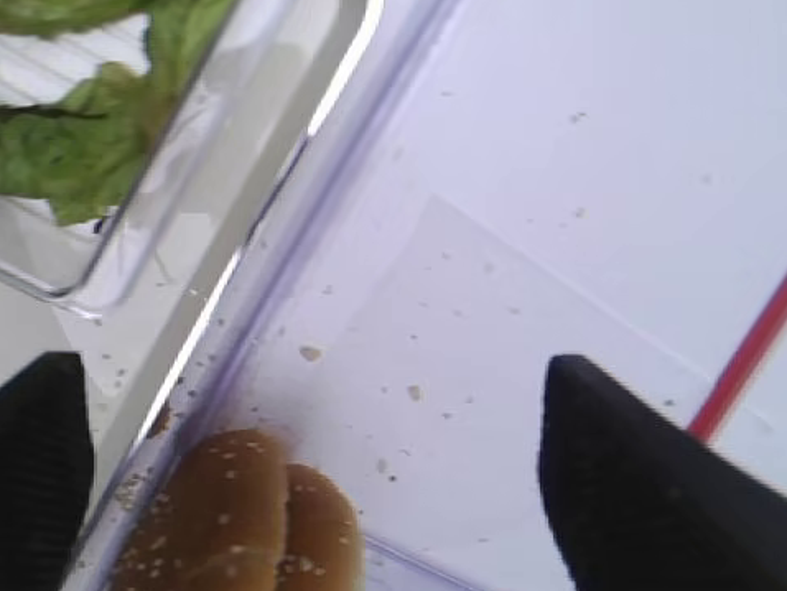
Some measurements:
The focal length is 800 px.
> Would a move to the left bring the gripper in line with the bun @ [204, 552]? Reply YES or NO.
YES.
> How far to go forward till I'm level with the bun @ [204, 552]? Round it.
About 0.07m along the axis.
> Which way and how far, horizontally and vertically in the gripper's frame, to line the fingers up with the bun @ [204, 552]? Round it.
Move the gripper 0.03m to the left and 0.09m down.
